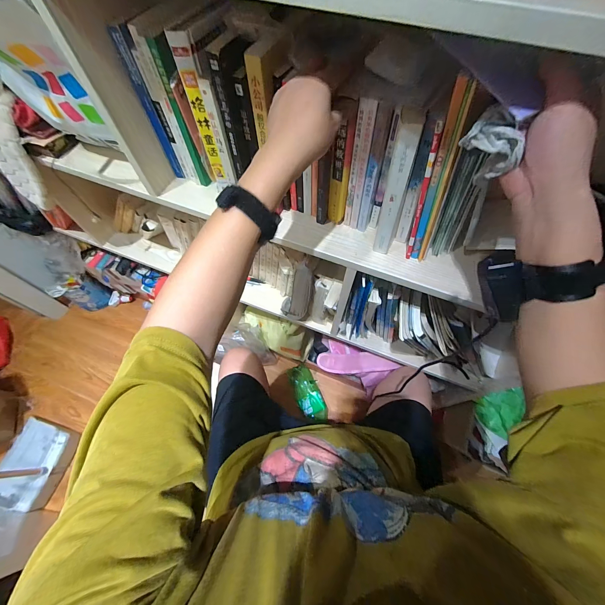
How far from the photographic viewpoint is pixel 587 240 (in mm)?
241

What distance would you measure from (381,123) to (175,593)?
1.519 feet

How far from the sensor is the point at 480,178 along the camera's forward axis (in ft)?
0.972

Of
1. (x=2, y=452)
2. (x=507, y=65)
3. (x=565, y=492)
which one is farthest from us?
(x=2, y=452)

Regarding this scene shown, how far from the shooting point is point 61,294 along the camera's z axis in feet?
3.754

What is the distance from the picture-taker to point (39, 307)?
1190 mm

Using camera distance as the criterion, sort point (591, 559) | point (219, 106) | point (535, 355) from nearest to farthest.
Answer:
point (591, 559) < point (535, 355) < point (219, 106)

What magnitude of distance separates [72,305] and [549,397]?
65.98 inches

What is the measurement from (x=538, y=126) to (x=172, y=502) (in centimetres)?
40.6

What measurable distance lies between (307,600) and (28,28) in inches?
26.83

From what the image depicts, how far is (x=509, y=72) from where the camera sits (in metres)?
0.250

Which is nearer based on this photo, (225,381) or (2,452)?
(225,381)

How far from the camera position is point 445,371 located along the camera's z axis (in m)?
0.728

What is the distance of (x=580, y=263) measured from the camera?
25.0 centimetres

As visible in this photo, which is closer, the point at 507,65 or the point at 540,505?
the point at 540,505

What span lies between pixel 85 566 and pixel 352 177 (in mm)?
475

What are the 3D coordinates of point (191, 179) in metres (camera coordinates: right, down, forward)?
(-0.223, -0.247, 0.557)

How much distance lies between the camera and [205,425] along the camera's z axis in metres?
0.235

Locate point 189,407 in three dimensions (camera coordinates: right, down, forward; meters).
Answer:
(-0.090, 0.083, 0.220)

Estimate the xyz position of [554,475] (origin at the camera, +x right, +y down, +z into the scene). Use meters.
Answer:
(0.216, 0.149, 0.237)

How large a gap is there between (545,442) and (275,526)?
0.256 m

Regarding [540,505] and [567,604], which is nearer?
[567,604]

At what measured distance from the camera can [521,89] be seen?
25.1 cm
